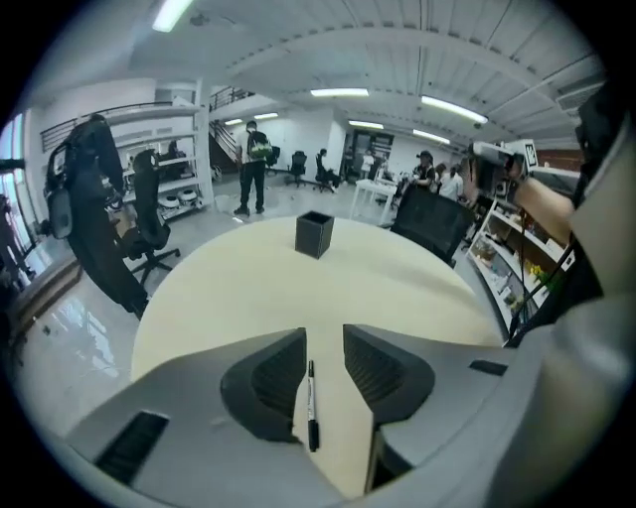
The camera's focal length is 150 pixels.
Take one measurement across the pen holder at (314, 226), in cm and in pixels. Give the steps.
Real span ≈ 13.9 cm
Edge pixels: (308, 254), (317, 213)
Span in the image = sqrt((317 - 308)^2 + (254 - 213)^2) = 42 px
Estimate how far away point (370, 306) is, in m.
0.342
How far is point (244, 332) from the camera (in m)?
0.252
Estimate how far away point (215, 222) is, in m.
2.132
